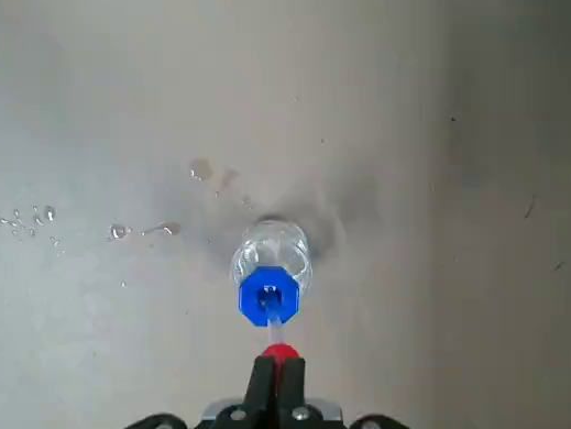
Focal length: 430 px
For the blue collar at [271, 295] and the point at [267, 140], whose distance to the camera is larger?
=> point at [267, 140]
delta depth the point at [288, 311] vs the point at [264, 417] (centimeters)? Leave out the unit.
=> 13.1
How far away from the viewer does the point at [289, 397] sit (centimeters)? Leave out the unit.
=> 11.7
